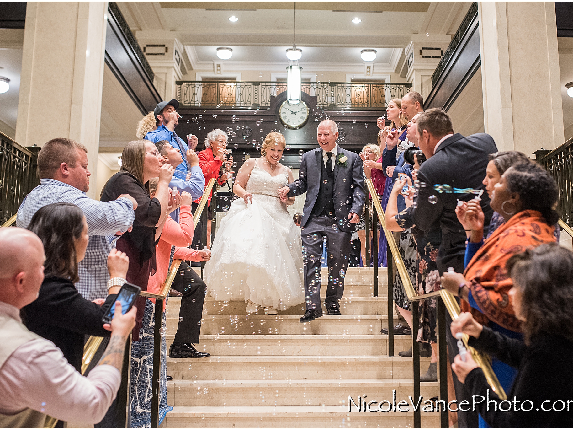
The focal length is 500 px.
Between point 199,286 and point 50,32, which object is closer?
point 199,286

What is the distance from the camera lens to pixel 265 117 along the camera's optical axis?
11.9 metres

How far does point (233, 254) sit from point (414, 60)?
9.07 metres

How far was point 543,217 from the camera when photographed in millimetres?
1884

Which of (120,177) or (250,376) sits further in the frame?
(250,376)

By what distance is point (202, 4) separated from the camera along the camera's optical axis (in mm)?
11541

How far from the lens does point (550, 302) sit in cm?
146

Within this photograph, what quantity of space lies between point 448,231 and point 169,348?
246 centimetres

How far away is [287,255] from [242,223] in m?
0.52

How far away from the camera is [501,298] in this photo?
177 cm

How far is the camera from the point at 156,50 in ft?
39.8

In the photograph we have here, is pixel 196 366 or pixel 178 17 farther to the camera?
pixel 178 17

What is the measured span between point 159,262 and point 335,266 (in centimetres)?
178

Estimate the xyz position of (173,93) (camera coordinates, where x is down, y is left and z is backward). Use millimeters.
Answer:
(-3017, 2798, -12269)

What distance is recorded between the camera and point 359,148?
11951 millimetres

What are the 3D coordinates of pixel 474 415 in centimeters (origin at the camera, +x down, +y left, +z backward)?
(77, -72, -191)

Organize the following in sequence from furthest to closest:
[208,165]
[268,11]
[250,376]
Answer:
1. [268,11]
2. [208,165]
3. [250,376]

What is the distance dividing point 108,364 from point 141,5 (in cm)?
1117

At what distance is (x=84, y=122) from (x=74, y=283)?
505cm

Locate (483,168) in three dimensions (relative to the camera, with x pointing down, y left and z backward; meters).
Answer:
(-0.25, -1.04, -2.64)

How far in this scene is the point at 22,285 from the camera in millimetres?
1485

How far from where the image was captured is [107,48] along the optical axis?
8.06m

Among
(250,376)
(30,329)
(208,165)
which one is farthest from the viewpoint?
(208,165)
